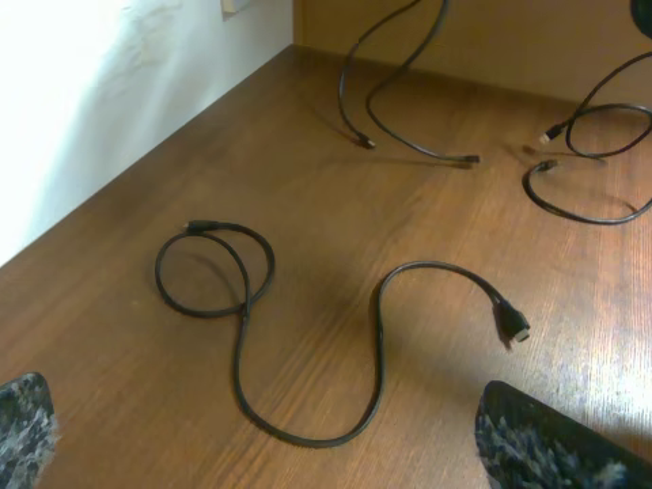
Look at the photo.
### How far is the small plug @ (514, 326) displaced sideways from the gripper fingers?
254 millimeters to the right

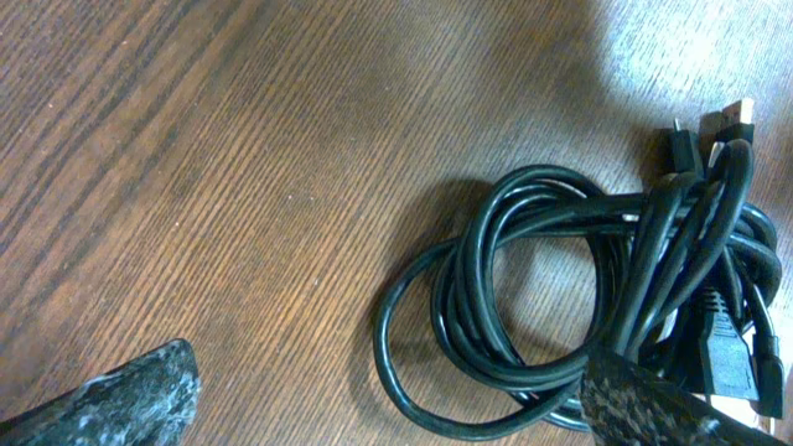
### How far is the small plug @ (684, 140) displaced sideways from the gripper fingers?
129 millimeters to the right

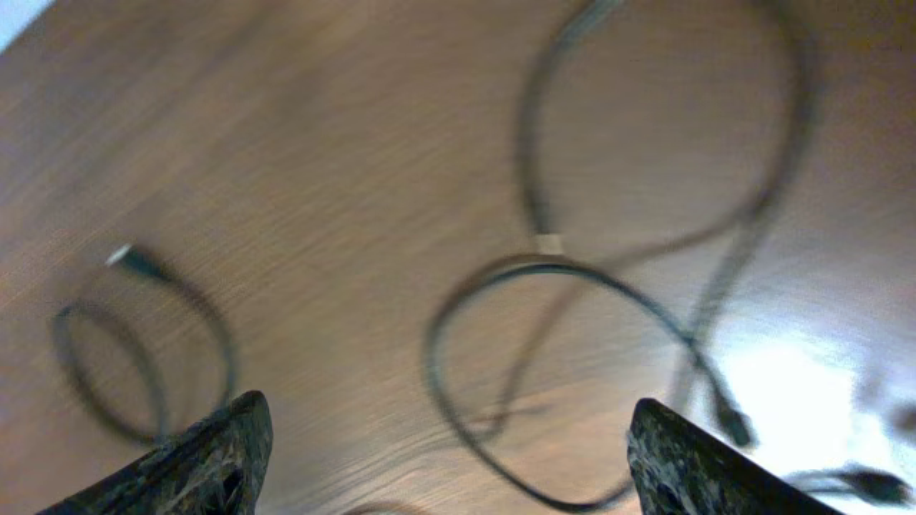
### How far is the small plug @ (135, 259) displaced sideways from the gripper fingers?
245 millimeters to the left

